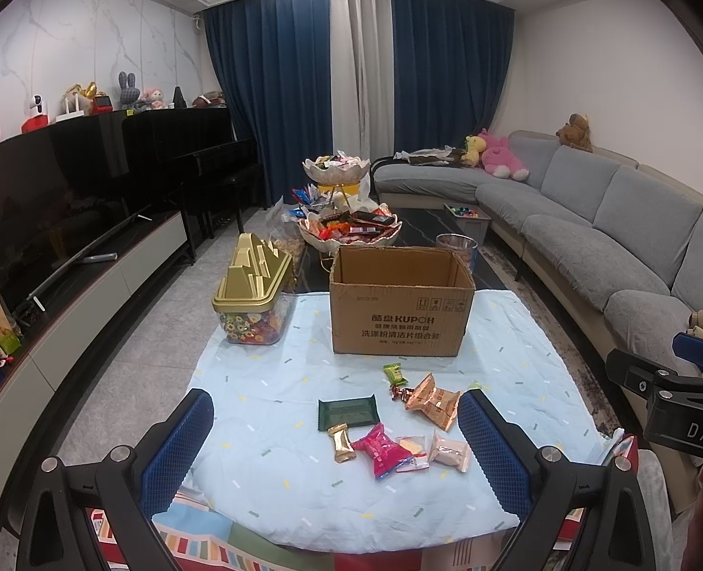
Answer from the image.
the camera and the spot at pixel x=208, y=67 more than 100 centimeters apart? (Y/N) Y
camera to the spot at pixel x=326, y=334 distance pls About 57.6 centimeters
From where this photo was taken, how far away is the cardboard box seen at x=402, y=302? About 45.8 centimeters
